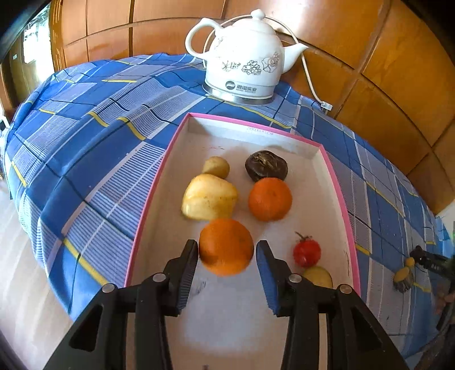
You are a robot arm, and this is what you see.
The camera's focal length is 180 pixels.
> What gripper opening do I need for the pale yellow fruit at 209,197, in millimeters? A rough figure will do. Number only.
43
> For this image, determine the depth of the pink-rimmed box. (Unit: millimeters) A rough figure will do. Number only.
159
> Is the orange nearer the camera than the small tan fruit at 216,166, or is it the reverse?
orange
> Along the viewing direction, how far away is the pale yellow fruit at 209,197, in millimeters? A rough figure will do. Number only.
136
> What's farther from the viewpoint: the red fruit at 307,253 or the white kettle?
white kettle
